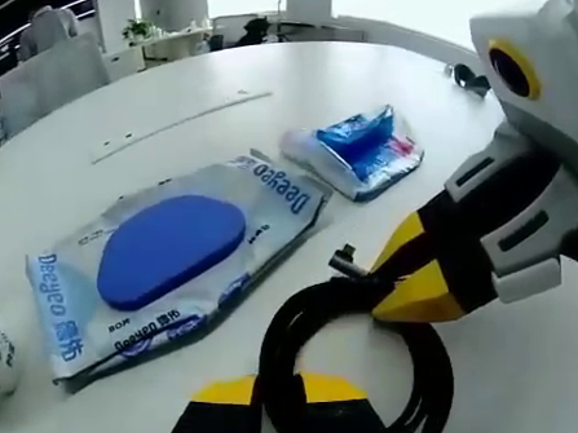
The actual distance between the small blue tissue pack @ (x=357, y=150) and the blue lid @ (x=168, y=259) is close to 0.188 m.
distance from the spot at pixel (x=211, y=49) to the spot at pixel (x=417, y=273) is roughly 2.628 m
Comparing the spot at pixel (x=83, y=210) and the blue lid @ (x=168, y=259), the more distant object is the spot at pixel (x=83, y=210).
